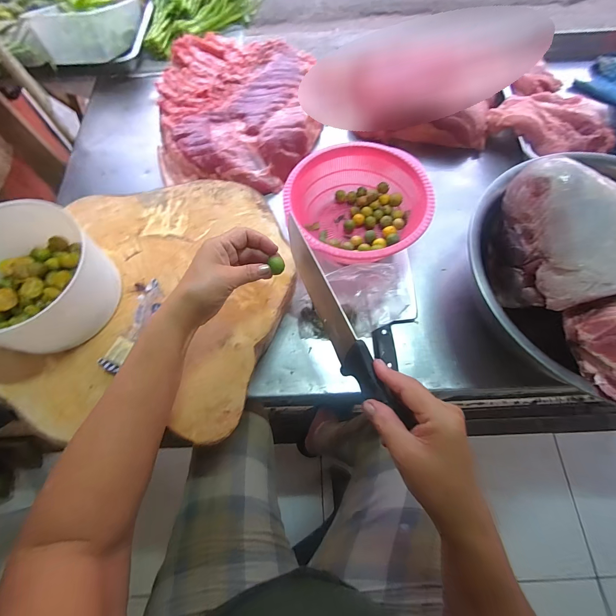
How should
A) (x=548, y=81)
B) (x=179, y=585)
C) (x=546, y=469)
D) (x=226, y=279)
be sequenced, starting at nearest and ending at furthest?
1. (x=226, y=279)
2. (x=179, y=585)
3. (x=548, y=81)
4. (x=546, y=469)

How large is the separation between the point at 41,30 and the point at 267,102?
18.36 inches

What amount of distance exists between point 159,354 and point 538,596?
1353 mm

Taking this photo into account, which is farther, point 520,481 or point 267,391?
point 520,481

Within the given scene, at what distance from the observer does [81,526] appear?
0.826 ft

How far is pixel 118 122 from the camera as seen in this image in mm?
699

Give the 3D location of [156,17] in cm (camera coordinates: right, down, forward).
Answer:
(-37.0, -70.7, 76.4)

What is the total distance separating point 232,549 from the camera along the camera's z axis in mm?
415

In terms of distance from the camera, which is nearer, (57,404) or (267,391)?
(57,404)

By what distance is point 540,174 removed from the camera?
1.243ft

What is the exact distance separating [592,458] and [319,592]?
1111mm

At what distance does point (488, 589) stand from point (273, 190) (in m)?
0.629

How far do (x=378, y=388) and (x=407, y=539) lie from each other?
0.849 ft

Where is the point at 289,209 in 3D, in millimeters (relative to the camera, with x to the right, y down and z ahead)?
(-30, -159, 508)

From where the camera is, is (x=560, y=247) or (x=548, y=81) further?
(x=548, y=81)

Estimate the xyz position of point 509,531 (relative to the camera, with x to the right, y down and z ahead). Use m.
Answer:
(0.655, 0.726, 1.021)

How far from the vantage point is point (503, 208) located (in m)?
0.460

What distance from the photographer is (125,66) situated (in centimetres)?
72.2

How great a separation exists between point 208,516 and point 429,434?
34.4 centimetres

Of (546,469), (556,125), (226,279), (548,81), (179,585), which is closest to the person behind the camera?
(226,279)

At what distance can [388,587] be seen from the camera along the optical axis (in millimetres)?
390

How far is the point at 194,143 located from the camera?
598mm

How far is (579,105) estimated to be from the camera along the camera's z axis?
0.661 m
